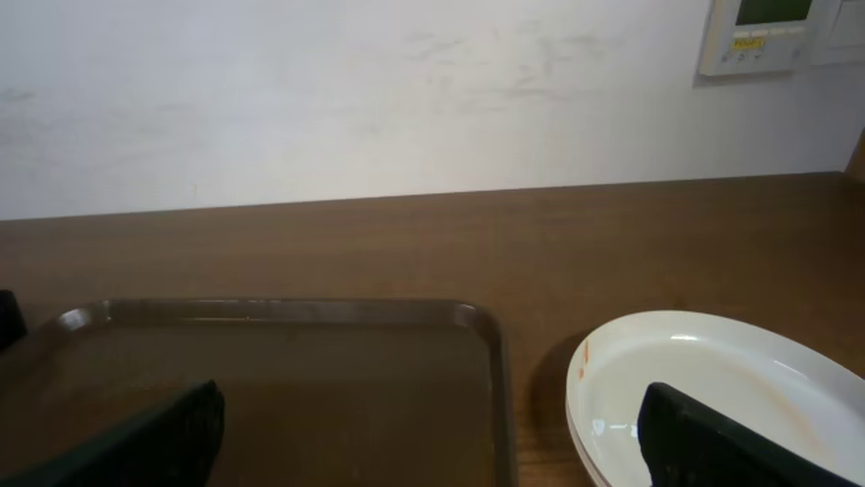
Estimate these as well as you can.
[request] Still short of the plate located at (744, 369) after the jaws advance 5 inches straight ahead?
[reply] yes
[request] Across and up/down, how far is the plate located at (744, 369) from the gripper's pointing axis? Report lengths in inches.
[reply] 8.7 inches right / 5.5 inches down
